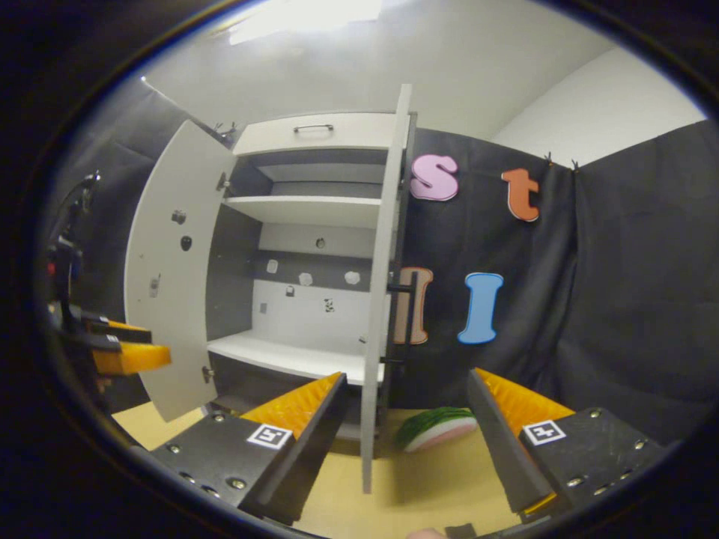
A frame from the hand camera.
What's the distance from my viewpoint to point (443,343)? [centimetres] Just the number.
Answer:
83.7
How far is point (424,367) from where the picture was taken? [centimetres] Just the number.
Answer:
84.2
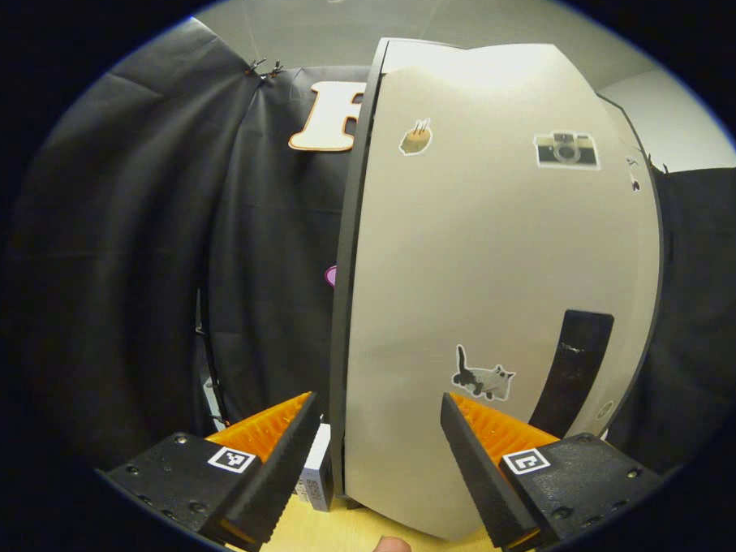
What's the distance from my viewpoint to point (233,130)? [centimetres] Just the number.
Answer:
54.0
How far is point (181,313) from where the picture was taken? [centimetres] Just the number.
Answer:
47.7
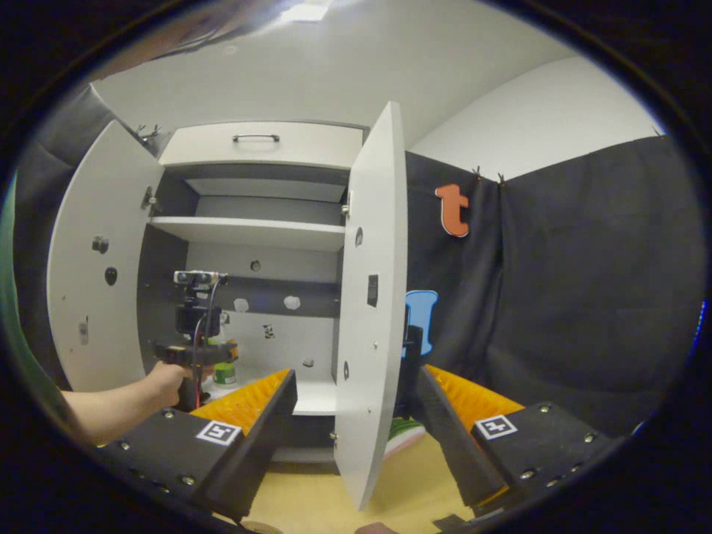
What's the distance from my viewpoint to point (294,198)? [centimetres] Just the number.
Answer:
71.4
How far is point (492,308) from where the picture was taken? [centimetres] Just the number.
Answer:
98.6
